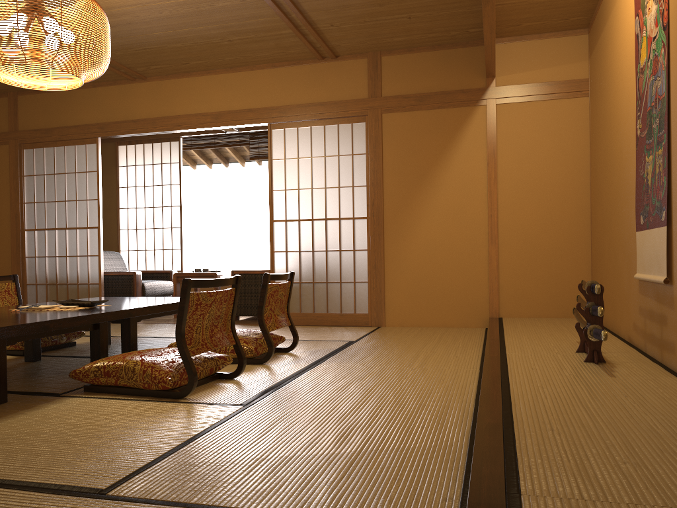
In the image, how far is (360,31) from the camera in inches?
191

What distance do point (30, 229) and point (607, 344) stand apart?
579 centimetres

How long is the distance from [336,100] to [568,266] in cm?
254

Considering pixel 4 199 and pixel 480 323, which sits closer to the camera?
pixel 480 323

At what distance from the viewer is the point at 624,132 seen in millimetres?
3581

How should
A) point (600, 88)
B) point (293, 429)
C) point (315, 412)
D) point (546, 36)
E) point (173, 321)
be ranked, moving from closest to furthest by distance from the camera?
point (293, 429) < point (315, 412) < point (600, 88) < point (546, 36) < point (173, 321)

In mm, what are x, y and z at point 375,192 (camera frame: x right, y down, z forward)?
(334, -664, 5343)

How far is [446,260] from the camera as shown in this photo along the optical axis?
204 inches

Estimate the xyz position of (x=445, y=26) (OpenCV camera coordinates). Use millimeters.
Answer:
(872, -1945, 4760)

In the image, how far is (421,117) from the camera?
523cm

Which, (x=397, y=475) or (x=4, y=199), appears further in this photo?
(x=4, y=199)

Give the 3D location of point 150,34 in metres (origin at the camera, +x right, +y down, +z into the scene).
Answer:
(-1.55, -1.91, 4.83)

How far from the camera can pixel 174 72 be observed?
5.81 meters

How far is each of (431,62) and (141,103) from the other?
9.65 ft

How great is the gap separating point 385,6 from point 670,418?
3.55 metres

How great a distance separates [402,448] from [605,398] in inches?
32.0

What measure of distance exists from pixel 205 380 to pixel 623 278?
259 centimetres

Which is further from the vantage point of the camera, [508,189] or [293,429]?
[508,189]

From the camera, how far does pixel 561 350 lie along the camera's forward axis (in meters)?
3.25

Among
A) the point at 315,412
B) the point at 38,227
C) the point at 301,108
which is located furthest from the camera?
the point at 38,227

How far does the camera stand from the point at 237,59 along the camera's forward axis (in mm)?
5478

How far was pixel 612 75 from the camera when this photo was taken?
3915 mm

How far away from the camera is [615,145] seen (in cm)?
386
